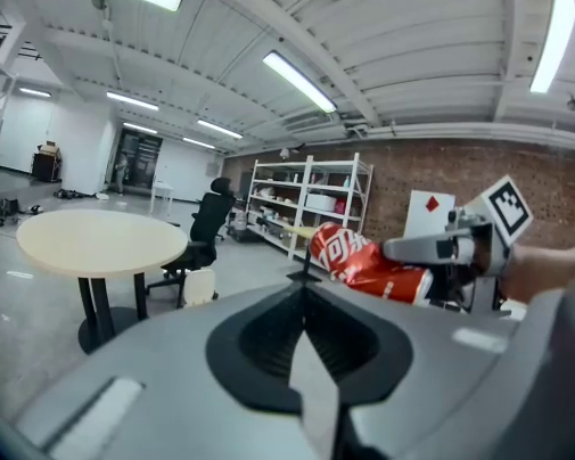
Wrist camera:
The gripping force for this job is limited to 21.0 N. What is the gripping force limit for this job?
21.0 N
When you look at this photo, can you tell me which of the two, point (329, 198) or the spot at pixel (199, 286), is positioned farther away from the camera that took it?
Point (329, 198).
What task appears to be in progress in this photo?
A second gripper appears to be holding a red and white can near the camera's gripper.
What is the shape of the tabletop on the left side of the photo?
Round
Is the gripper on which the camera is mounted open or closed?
It is not clear from this view.
